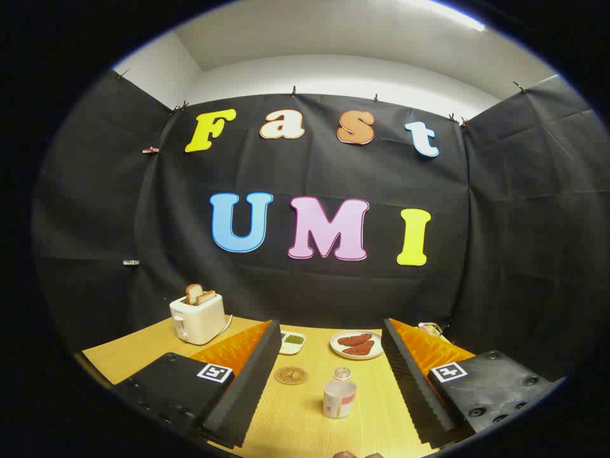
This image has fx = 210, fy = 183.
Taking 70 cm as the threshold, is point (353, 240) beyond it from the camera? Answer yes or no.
Yes
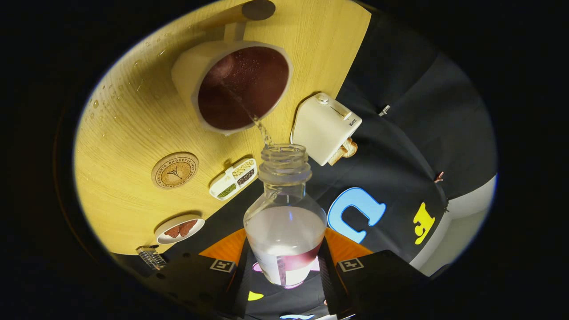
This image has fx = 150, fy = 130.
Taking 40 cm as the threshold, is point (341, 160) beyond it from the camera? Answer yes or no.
Yes
